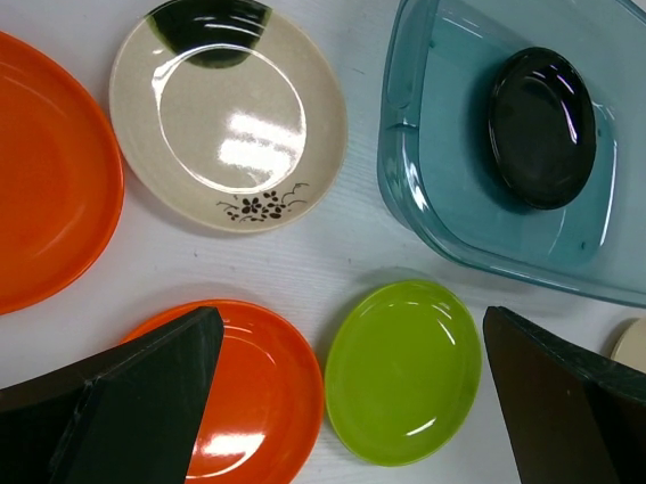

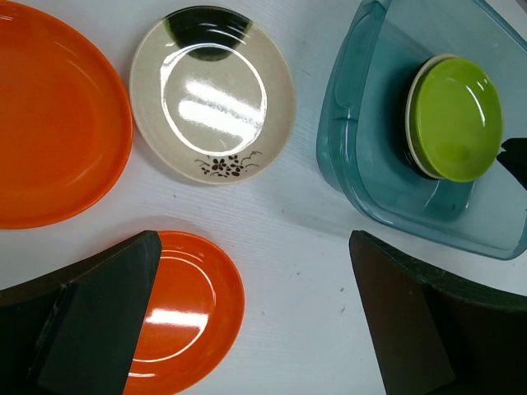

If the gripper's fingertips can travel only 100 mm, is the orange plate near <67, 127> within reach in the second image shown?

No.

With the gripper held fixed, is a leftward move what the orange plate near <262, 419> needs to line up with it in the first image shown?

No.

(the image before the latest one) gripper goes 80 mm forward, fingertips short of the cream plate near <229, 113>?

Yes.

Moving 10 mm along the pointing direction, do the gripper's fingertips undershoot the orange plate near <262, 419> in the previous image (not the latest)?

Yes.

